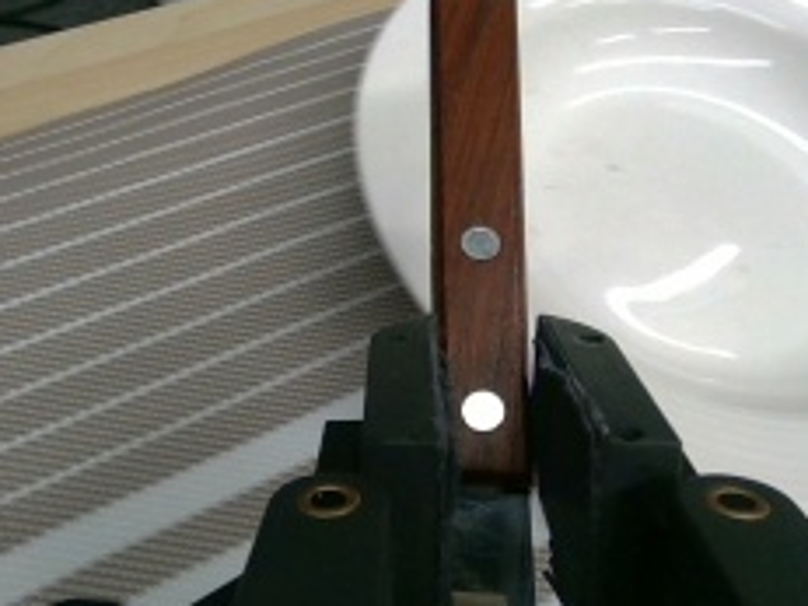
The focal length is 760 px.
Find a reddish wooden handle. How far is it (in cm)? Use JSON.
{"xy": [477, 271], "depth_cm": 10.1}
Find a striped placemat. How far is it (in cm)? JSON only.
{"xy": [113, 288], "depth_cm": 20.4}
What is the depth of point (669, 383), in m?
0.188
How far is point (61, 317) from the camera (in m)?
0.198
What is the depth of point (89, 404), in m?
0.187
